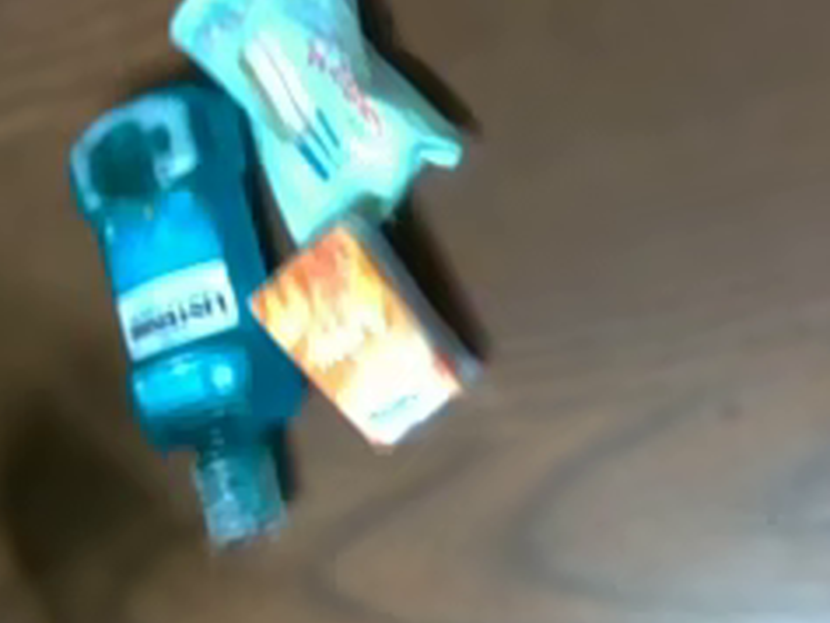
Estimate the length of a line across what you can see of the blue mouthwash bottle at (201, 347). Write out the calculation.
Actual size ≈ 17.4 cm
Endpoints: (147, 95), (243, 540)
Size in the image = √((243 − 147)² + (540 − 95)²) = 455 px
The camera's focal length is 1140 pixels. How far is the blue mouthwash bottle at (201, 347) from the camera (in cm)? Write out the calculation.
Depth = focal length × actual size / size in the image = 1140 × 17.4 / 455 = 43.6 cm
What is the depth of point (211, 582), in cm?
49.3
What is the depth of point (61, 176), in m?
0.502
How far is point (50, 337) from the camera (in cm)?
51.8
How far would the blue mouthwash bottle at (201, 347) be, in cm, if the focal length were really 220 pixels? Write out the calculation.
Depth = focal length × actual size / size in the image = 220 × 17.4 / 455 = 8.4 cm
